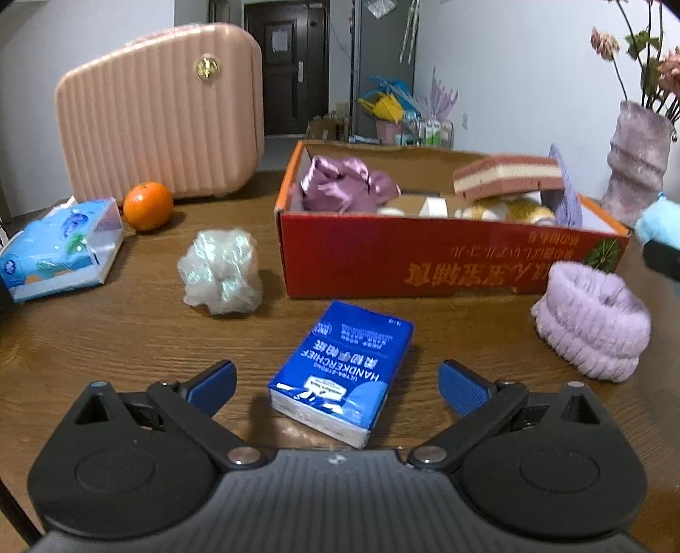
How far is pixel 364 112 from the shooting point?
2565 millimetres

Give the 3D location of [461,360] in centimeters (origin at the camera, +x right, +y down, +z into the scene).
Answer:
(7.9, 4.9, 19.0)

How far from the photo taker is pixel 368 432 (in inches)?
5.19

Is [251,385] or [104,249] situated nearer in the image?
[251,385]

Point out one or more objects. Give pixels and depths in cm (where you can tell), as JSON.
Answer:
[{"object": "crumpled clear plastic bag", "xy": [221, 270]}, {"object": "orange", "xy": [148, 205], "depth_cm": 30.5}, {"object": "fuzzy lilac headband", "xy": [595, 328], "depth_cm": 15.5}, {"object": "blue tissue pack", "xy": [344, 370], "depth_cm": 15.3}, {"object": "pink suitcase", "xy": [162, 111], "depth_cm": 30.2}]

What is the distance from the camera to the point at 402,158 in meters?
0.387

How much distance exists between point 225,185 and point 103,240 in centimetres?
17.3

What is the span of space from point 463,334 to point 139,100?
0.431 metres

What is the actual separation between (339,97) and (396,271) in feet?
15.106

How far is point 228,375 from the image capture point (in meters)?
0.130

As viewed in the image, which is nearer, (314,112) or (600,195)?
(600,195)

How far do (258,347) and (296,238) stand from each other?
0.245 feet

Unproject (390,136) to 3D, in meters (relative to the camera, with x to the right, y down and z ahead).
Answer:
(0.419, -1.199, 2.354)

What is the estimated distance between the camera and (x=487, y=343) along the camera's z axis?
7.93 inches

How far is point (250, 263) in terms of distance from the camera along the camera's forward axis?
0.210 m

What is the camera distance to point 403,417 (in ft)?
0.523

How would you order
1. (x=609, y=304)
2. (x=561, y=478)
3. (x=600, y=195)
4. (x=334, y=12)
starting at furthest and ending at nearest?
(x=334, y=12) > (x=600, y=195) > (x=609, y=304) > (x=561, y=478)

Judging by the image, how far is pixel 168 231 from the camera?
1.074 feet
